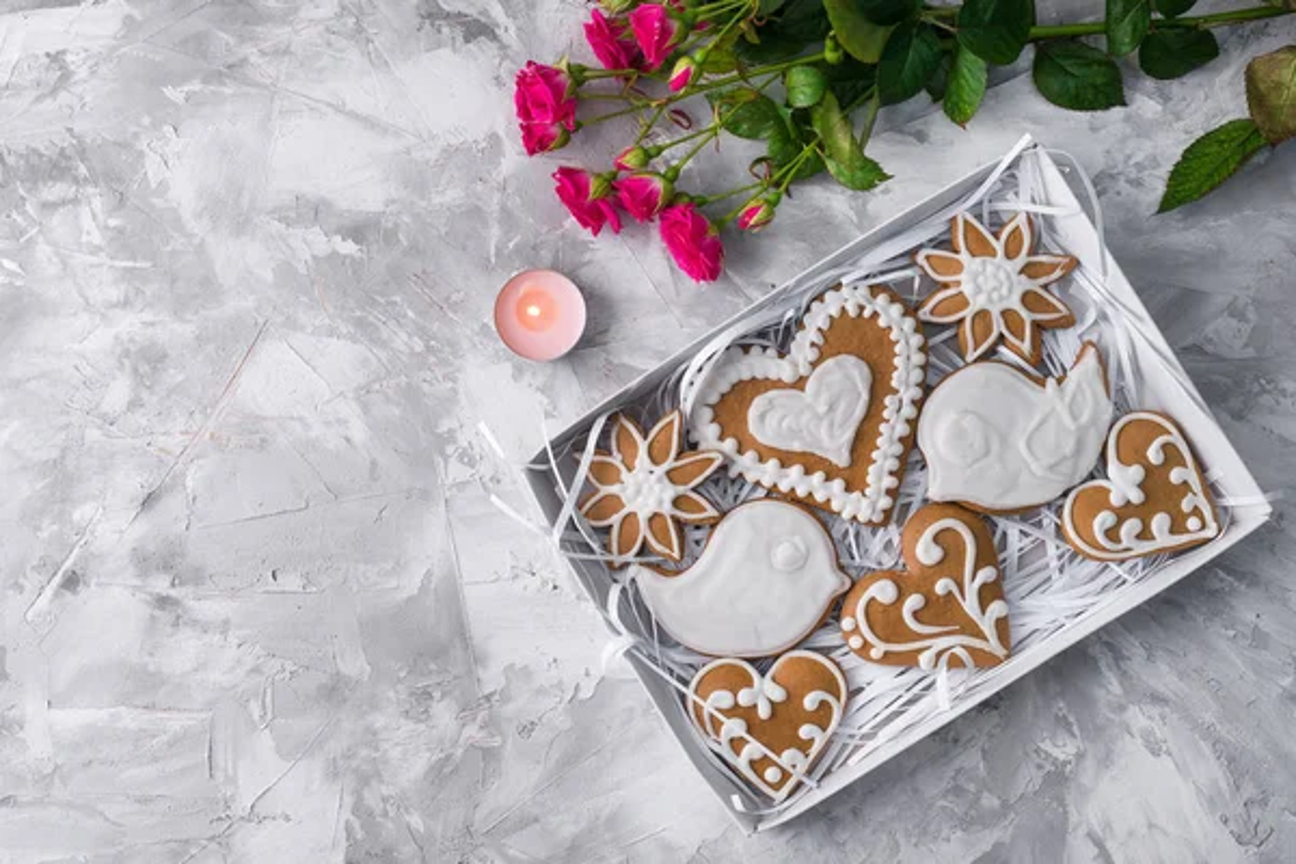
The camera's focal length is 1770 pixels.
In this image, is the point at (x=621, y=703) over 500 millimetres away from the camera?
A) Yes B) No
A)

Looking at this photo, what's the depth of the flower-shaped cookie at (x=994, y=288)?
A) 1508 millimetres B) 721 millimetres
B)

Checking: how far is the lit tealight candle at (x=541, y=314) from my camera right now?
A) 763 millimetres B) 1561 millimetres C) 3196 millimetres D) 6544 millimetres
A)

I'd like the distance from the camera to the bird-shaped cookie at (x=750, y=584).
A) 3559 millimetres B) 724 millimetres C) 2093 millimetres D) 1231 millimetres
B)

Estimate how far from the lens the white wooden box at (x=1031, y=653) is.
A) 415 millimetres B) 710 millimetres C) 1214 millimetres D) 243 millimetres
B)

Judging from the image, how far is the bird-shaped cookie at (x=750, y=584) from the flower-shaped cookie at (x=994, y=288)?
A) 342 millimetres B) 156 millimetres
B)

